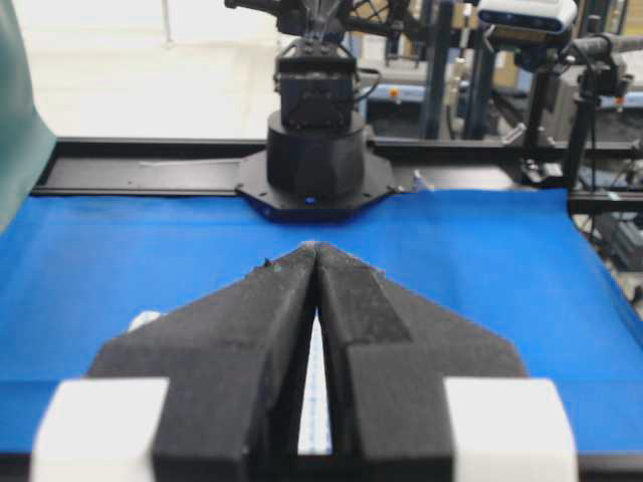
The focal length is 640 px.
**Question:** How far off is pixel x=304, y=226 from whoever took this picture?
**Answer:** 75.7 centimetres

**Question:** What's the distance from my viewpoint to pixel x=419, y=211?
**Answer:** 78.7 centimetres

**Question:** Where along the depth axis is pixel x=601, y=150, counting from the camera?
**Answer:** 86.0 centimetres

**Question:** Can you tell how far pixel x=18, y=126 is from the camera?
**Answer:** 72.6 centimetres

